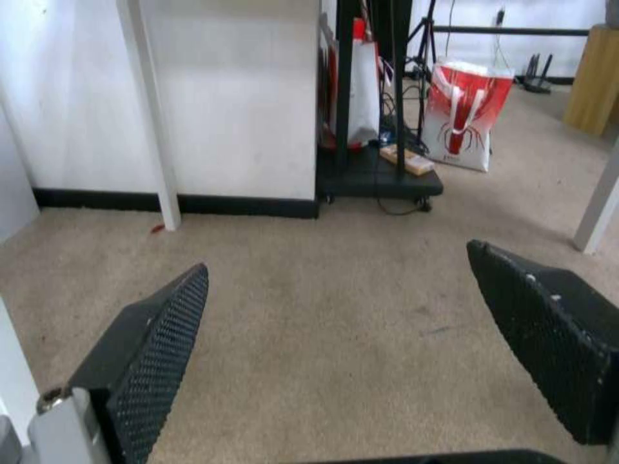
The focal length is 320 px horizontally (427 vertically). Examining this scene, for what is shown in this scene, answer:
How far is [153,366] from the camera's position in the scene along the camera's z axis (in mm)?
82

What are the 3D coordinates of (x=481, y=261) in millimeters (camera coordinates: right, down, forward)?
(60, 6, 110)

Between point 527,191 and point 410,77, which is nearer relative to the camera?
point 527,191

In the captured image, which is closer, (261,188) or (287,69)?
(287,69)

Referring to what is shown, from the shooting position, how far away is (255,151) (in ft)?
2.924

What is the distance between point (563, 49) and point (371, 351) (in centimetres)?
296.4

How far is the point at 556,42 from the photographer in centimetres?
246.6

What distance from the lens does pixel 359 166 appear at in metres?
1.060

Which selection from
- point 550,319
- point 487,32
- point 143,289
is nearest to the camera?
point 550,319

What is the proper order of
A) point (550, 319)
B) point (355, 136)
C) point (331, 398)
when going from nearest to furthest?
point (550, 319)
point (331, 398)
point (355, 136)

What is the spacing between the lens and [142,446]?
3.06 inches

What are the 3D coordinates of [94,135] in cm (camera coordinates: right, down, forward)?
(-62.4, -22.4, 89.5)

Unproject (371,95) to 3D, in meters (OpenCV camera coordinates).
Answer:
(0.201, -0.357, 1.038)

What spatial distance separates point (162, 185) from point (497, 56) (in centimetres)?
276.2

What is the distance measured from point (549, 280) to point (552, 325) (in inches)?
0.44

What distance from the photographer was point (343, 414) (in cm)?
51.8

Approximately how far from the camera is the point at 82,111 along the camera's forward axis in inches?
34.21

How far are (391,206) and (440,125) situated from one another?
1.377 feet

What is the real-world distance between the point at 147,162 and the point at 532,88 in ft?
9.191

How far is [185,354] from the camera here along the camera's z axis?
0.100m

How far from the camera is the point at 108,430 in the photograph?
0.068m

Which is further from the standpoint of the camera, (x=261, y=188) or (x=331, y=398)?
(x=261, y=188)

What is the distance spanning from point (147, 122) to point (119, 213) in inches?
12.17
